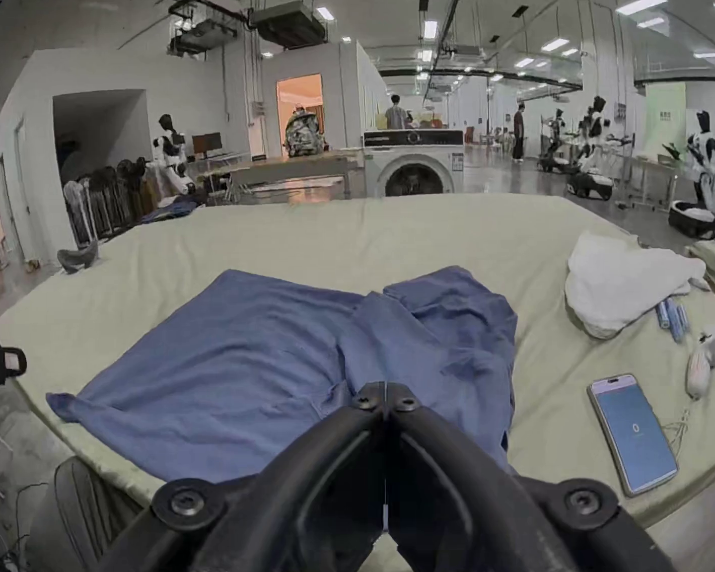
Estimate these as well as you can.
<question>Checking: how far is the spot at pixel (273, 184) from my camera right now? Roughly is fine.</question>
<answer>About 154 centimeters</answer>
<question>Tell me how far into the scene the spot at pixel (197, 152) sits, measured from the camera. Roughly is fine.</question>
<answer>About 462 centimeters</answer>
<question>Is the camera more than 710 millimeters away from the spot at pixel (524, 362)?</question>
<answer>No</answer>
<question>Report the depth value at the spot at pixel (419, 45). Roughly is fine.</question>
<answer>About 566 centimeters</answer>
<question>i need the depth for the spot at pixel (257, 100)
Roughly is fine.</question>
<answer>About 540 centimeters</answer>
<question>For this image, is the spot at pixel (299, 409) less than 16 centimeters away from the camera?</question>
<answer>No</answer>
